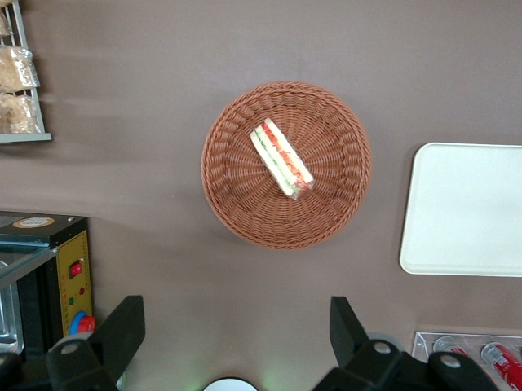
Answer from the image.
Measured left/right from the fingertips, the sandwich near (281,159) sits 4.3 cm to the right.
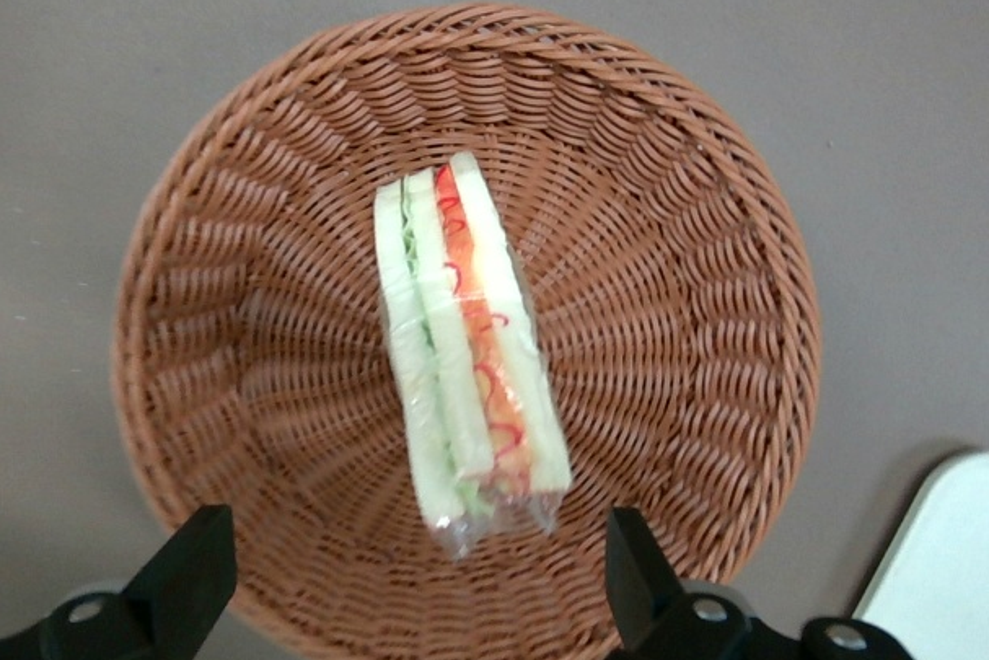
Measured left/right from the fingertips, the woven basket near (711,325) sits 12.3 cm to the right.
